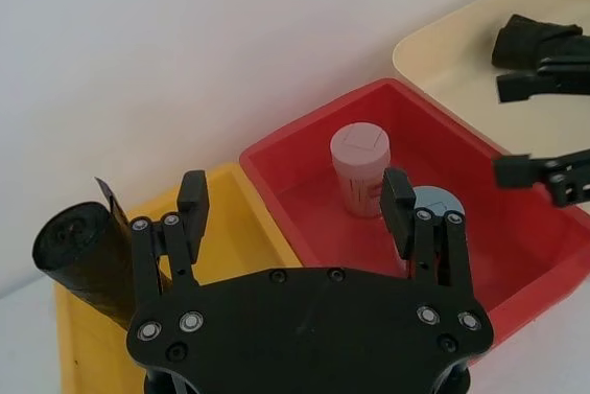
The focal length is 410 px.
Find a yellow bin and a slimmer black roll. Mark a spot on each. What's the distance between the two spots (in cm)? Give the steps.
Yellow bin: pixel (242, 242), depth ≈ 40.4 cm
Slimmer black roll: pixel (83, 252), depth ≈ 22.4 cm
Difference across the image ≈ 7.7 cm
Depth difference = 40.4 − 22.4 = 18.0 cm
Total distance = √(difference across the image² + depth difference²) = √(7.7² + 18.0²) = 19.6 cm
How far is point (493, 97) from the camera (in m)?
0.486
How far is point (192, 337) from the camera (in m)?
0.095
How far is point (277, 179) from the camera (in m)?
0.423
